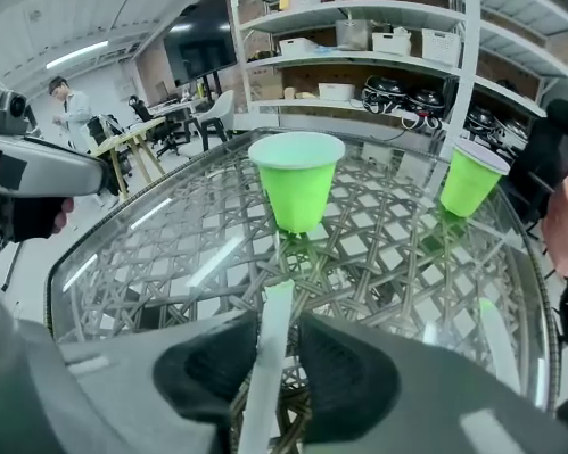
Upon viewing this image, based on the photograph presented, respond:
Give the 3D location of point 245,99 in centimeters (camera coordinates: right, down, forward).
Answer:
(-60.4, -204.4, 234.1)

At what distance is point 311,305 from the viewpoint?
0.129m

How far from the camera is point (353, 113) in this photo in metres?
1.759

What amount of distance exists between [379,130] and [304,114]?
3.242 feet

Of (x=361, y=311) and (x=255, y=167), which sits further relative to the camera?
(x=255, y=167)

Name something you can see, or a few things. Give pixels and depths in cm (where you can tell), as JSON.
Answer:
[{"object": "white wrapped straw", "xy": [261, 403]}, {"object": "green cup", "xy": [296, 181], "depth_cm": 11.3}]

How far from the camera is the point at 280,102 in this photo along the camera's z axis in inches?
61.07

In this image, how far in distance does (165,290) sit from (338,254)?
0.174 meters

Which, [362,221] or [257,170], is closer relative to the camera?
[362,221]

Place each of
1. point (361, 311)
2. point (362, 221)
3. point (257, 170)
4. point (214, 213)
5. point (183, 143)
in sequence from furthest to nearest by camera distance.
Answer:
point (183, 143)
point (257, 170)
point (214, 213)
point (362, 221)
point (361, 311)

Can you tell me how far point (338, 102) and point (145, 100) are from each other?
227.29 inches

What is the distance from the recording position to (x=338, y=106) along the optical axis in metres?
1.284

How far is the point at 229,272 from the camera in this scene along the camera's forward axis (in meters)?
0.155

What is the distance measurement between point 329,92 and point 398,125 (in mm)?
924

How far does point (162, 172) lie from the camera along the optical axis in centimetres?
119.2

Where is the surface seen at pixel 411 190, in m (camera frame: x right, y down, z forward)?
(0.199, -0.057, 0.232)

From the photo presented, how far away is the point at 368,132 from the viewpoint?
1.785 metres

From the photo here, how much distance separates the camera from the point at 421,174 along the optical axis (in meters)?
0.265
